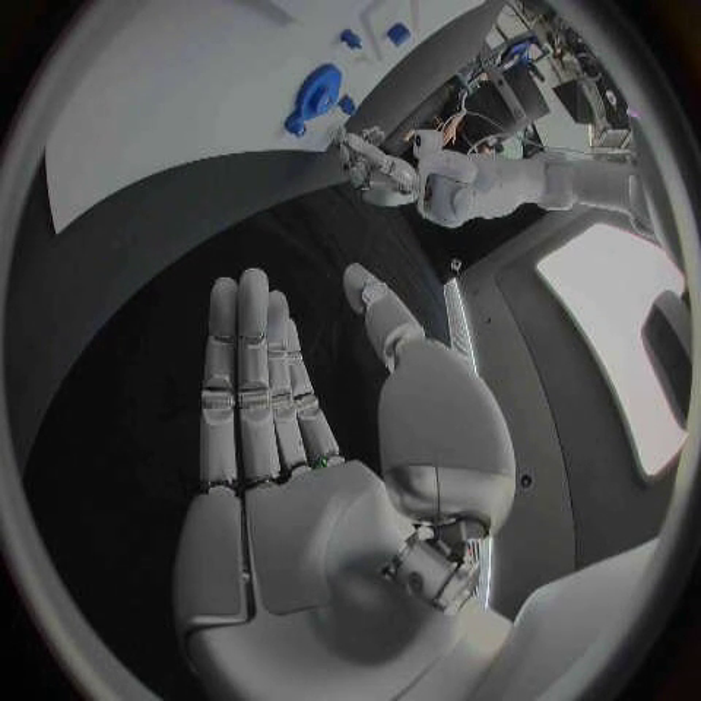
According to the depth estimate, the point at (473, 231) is 197 cm from the camera.
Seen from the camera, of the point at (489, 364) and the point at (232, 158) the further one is the point at (489, 364).
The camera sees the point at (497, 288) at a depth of 179 cm.
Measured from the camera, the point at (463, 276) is 230 cm away.
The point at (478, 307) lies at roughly 192 cm from the camera.
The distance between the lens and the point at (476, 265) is 218 cm.
